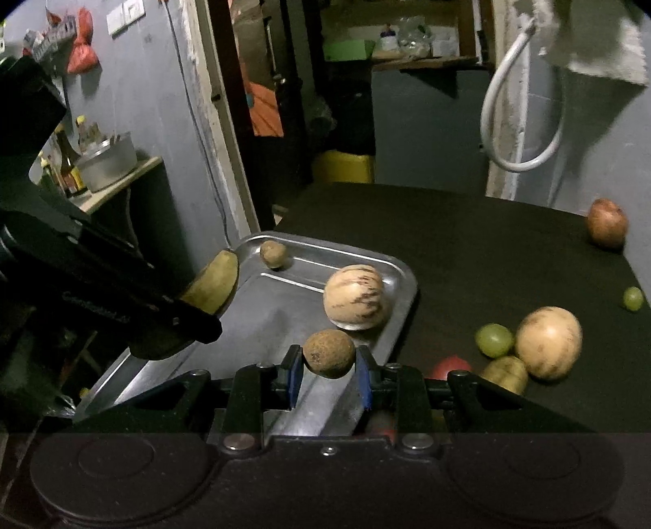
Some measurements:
To fit around the striped pale melon, the fingers should spread 5 centimeters.
Comparing the striped pale melon with the dark worktop, the object at greater depth is the dark worktop.
In camera coordinates, the small brown round fruit has a depth of 13 centimeters.
